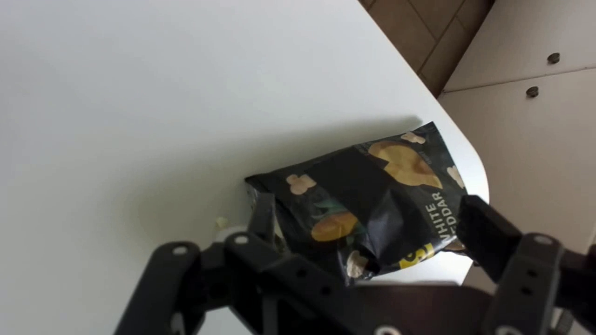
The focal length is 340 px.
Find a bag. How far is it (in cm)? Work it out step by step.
Pixel: (367, 199)
Edge pixels: (344, 149), (382, 273)
Size in pixels = √((382 − 344)² + (273 − 149)²) = 130 px
Real size ≈ 8.9 cm
Depth = focal length × real size ÷ size in pixels = 340 × 8.9 ÷ 130 = 23.3 cm
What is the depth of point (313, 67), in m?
0.251
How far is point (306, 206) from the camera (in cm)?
20.7
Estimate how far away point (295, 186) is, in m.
0.219
